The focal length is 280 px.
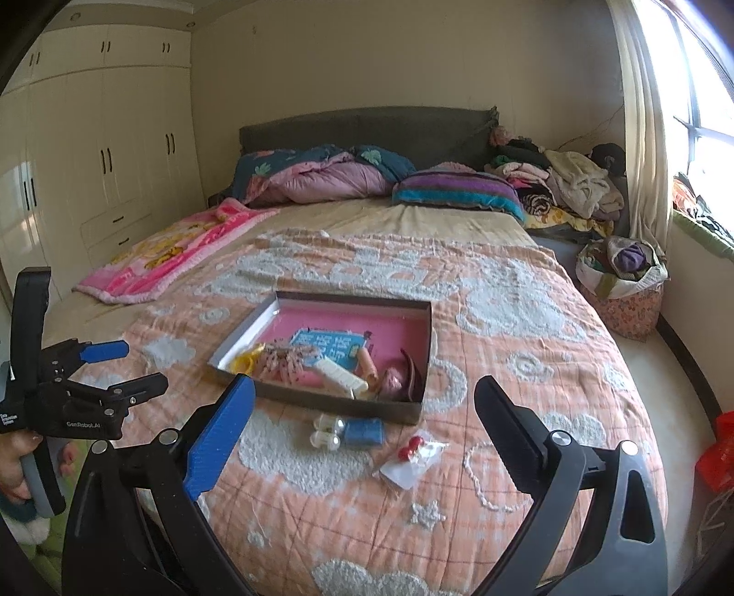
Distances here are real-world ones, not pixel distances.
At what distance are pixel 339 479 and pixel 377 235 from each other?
28.24 inches

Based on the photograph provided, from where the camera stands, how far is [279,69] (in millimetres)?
1826

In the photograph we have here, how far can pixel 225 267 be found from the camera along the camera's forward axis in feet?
2.506

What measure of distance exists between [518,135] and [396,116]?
3.196 ft

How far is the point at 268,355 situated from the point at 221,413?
316mm

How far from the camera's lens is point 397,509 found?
0.739 ft

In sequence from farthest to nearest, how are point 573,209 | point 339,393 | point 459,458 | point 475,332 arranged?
point 573,209 → point 475,332 → point 339,393 → point 459,458

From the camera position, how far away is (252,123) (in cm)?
212.0

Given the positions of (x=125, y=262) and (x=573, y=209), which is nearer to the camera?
(x=125, y=262)

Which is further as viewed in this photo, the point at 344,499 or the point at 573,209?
the point at 573,209

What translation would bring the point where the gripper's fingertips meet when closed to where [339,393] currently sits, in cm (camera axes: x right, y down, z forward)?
(-3.1, 7.4, 19.6)

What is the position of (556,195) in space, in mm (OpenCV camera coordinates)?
(1156, -635, 1323)

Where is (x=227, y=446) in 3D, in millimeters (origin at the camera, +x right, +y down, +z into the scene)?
(-48, 51, 80)

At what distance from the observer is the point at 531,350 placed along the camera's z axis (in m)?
0.391

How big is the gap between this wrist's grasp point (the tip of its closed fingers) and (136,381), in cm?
17.4

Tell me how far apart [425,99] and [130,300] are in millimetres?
2316

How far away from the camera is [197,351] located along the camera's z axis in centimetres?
43.6

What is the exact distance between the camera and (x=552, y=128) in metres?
1.557

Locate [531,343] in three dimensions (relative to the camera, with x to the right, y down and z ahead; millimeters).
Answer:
(281, 72, 412)

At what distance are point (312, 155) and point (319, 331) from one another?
4.149 feet

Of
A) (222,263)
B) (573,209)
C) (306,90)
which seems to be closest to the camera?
(222,263)

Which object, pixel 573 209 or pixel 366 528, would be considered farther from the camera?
pixel 573 209

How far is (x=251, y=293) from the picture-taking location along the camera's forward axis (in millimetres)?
610

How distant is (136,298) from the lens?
625 mm

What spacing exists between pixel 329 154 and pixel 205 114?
6.394 feet

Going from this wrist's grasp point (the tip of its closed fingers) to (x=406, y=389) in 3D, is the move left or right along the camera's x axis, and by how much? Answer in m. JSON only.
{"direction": "right", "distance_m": 0.048}

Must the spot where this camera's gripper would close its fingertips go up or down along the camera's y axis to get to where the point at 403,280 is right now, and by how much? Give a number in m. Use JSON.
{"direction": "up", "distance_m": 0.084}
